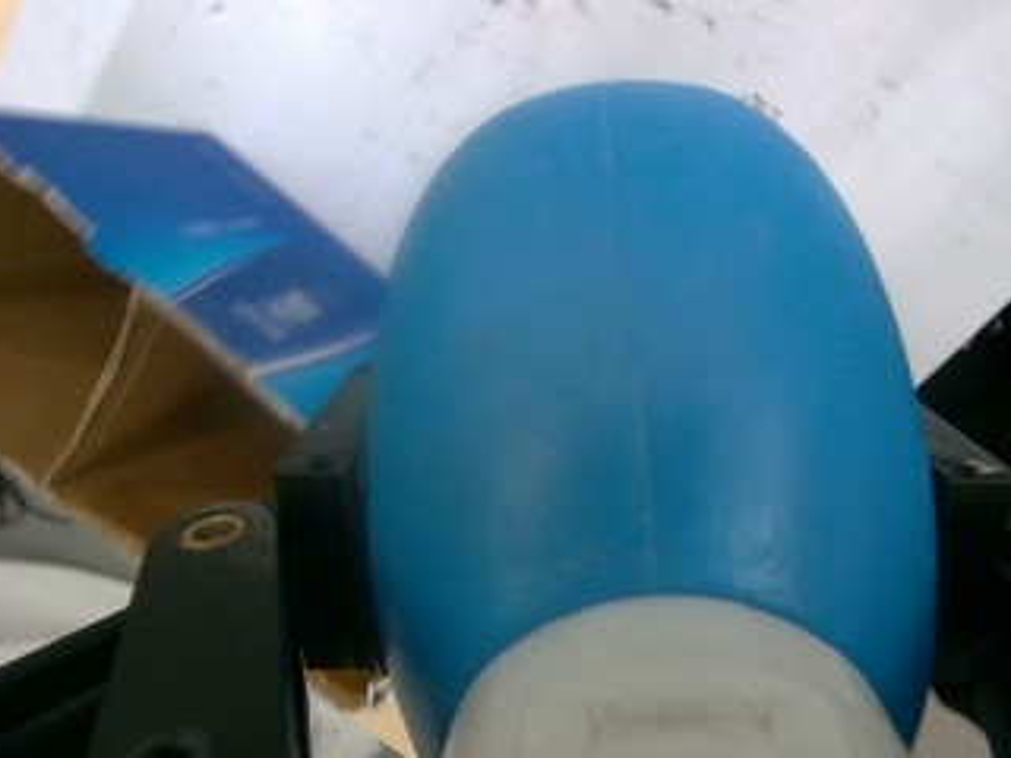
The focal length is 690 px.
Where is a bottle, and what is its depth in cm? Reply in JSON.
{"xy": [646, 380], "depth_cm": 6.9}
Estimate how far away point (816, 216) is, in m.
0.079
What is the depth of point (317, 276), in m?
0.329
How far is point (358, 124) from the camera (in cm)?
36.3
